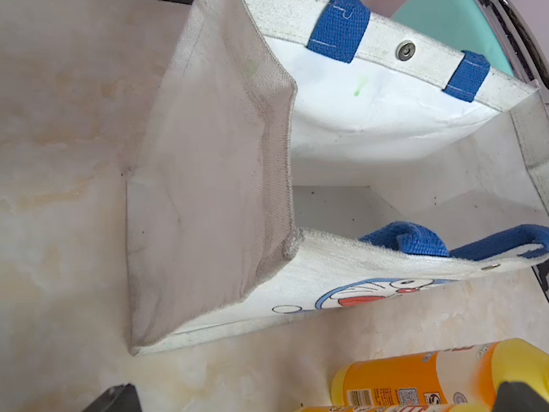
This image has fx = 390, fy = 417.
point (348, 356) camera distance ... 42.2 cm
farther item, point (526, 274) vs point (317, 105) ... Point (526, 274)
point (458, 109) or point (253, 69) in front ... Point (253, 69)
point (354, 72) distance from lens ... 27.2 cm
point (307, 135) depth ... 33.7 cm
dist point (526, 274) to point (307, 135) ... 55.7 cm
